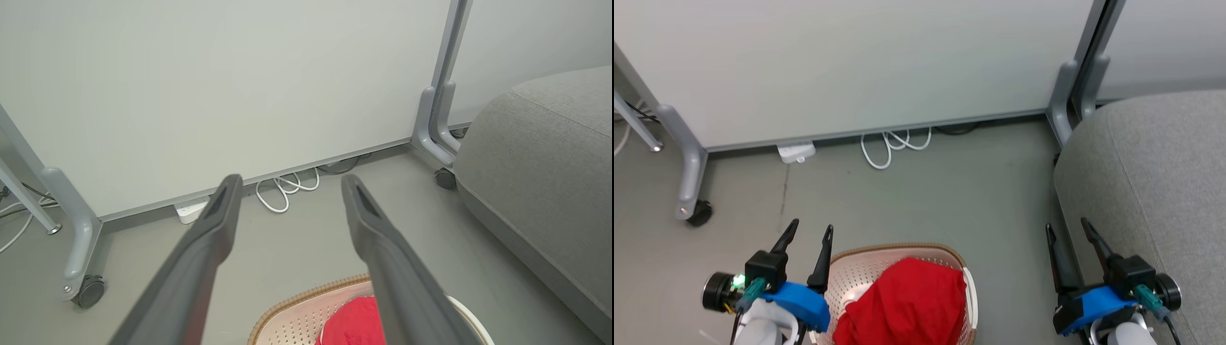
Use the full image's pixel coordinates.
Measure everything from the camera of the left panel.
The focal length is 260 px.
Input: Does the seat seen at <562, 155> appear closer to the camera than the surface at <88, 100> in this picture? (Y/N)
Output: Y
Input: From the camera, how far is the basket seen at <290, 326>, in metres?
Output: 0.411 m or so.
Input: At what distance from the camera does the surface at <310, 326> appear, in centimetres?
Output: Roughly 43.7 cm from the viewpoint.
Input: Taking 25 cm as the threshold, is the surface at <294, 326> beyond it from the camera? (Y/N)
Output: Y
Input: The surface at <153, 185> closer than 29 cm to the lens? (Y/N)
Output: N
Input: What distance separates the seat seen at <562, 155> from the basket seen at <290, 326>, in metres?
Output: My estimate is 0.501 m.
